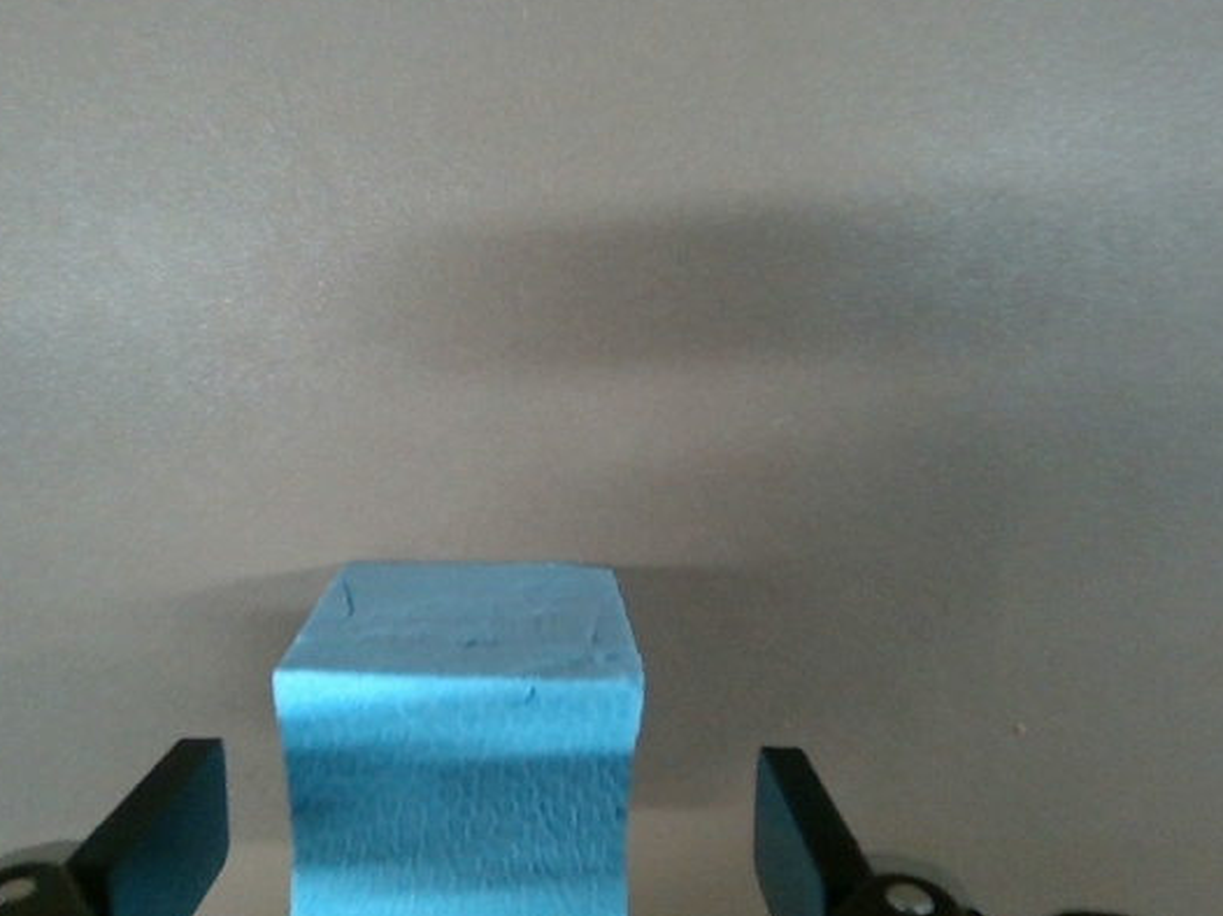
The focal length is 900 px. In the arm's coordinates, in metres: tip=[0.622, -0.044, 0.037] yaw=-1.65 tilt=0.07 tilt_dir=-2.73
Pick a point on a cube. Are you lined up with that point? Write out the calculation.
Cube: at (461, 810)
Where the gripper would land: (492, 799)
Offset right in the picture ~ -0.004 m
Offset up in the picture ~ 0.014 m
Picture right, in the arm's axes = (cos(yaw), sin(yaw)) = (cos(-1.65), sin(-1.65)) = (-0.079, -0.997)
Picture up, in the arm's axes = (-sin(yaw), cos(yaw)) = (0.997, -0.079)
Move = offset right * picture right + offset up * picture up = -0.004 * (-0.079, -0.997) + 0.014 * (0.997, -0.079) = (0.014, 0.003) m
Goal = tip + move = (0.622, -0.044) + (0.014, 0.003) = (0.636, -0.041) m
Length of the move = sqrt(0.014**2 + 0.003**2) = 0.014 m
Lined up (within 0.02 m)? 0.014 < 0.02, so yes
